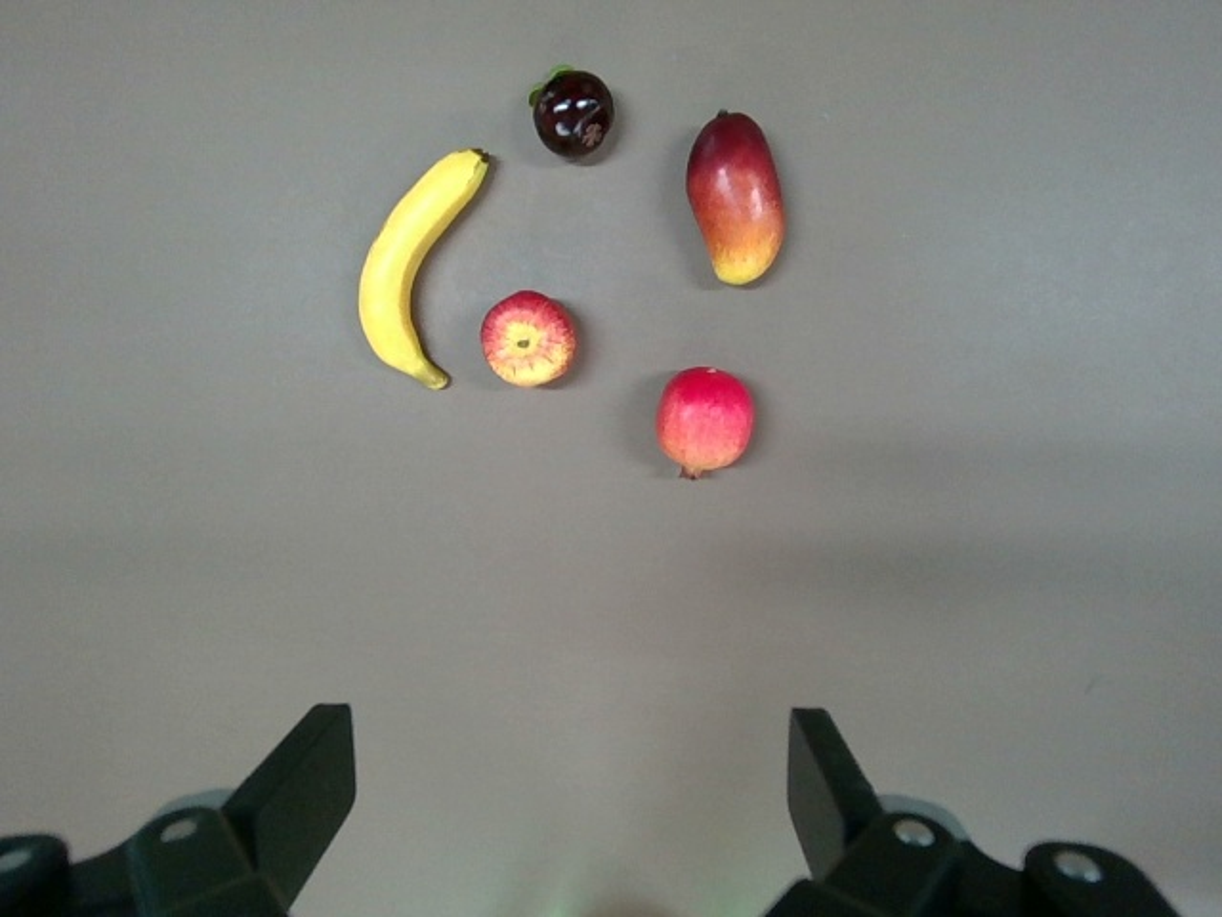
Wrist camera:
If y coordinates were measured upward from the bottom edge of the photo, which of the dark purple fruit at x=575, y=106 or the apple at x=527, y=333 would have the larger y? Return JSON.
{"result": "the dark purple fruit"}
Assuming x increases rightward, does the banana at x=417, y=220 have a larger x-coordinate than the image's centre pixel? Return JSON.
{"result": "no"}
